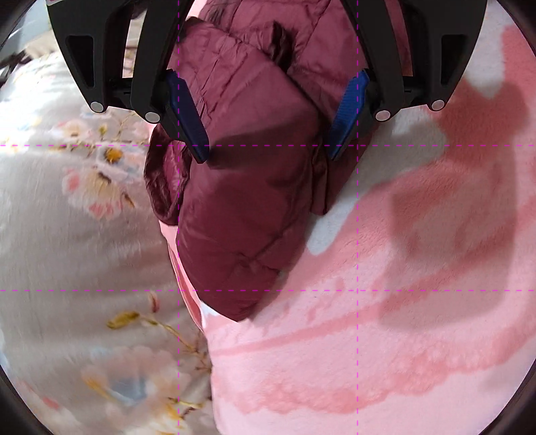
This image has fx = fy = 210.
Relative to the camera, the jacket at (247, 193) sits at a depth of 125mm.
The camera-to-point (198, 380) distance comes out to 282mm.
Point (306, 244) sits 150mm from the camera.
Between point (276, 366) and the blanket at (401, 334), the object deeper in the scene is point (276, 366).
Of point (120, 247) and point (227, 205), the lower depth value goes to point (227, 205).
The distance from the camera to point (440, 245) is 76mm.
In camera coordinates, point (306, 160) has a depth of 121mm.
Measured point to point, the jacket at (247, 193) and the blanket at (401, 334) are 129mm apart.
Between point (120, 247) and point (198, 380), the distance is 310mm.
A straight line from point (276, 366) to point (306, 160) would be 173mm long.
